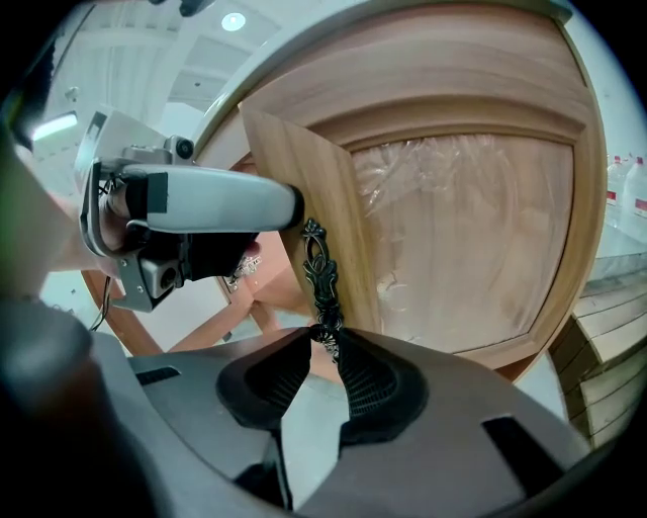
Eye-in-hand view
(1) Between the spot at pixel (238, 286) and the spot at pixel (263, 259), how much farther out is the latter? Roughly is fine.
Solution: 8 cm
(2) What's the depth to the spot at pixel (261, 235)? Roughly is fine.
Solution: 40 cm
(3) From where the camera is, is the spot at pixel (247, 310) the more distant one compared to the spot at pixel (307, 386)? (Y/N)
Solution: N
(4) Estimate how far from the lens the spot at pixel (200, 287) is. Roughly is fine.
Solution: 26 cm
(5) What distance is the spot at pixel (188, 274) from the camera at? Roughly is fine.
Solution: 12 cm
(6) what's the real distance the spot at pixel (200, 287) to the spot at pixel (307, 386)
Roughly is fine.
Solution: 52 cm
